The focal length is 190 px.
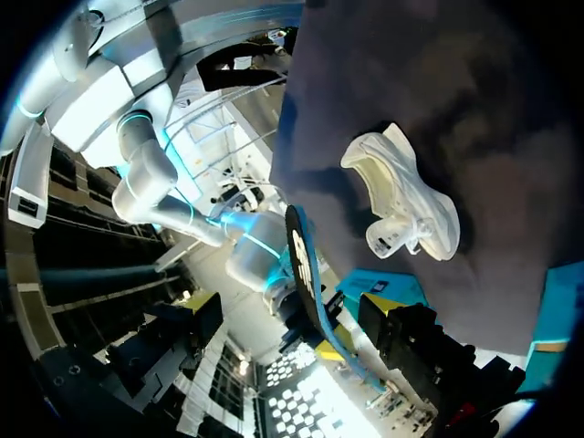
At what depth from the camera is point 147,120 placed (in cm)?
38.3

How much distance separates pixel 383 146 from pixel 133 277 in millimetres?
6256

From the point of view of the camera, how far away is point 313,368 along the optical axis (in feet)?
18.701

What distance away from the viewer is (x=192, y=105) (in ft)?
7.963

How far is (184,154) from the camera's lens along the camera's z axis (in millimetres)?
3016

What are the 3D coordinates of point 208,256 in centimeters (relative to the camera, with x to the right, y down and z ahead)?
(-298.2, 121.5, 651.3)

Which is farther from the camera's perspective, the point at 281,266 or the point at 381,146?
the point at 281,266

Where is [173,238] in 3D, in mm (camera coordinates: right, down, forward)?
(-4220, 549, 6067)

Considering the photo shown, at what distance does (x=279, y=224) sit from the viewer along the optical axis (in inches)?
20.06

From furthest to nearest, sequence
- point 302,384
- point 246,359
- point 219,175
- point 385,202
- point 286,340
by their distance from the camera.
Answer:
point 246,359 > point 302,384 > point 219,175 > point 385,202 > point 286,340

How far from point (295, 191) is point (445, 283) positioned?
0.719 m

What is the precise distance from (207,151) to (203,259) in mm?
4435

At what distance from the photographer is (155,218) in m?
0.435

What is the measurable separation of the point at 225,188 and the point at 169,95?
13.931 feet

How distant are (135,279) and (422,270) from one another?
6400 mm

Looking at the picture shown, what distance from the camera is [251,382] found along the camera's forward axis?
561.2 centimetres

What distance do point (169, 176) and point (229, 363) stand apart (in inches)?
322.65

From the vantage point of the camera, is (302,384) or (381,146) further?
(302,384)

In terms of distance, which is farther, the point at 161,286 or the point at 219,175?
the point at 161,286

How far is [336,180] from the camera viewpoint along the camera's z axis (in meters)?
0.557

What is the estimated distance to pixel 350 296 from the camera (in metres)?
0.625

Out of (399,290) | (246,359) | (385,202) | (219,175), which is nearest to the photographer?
(385,202)

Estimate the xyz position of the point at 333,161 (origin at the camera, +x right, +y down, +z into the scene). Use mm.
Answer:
(120, -172, 512)
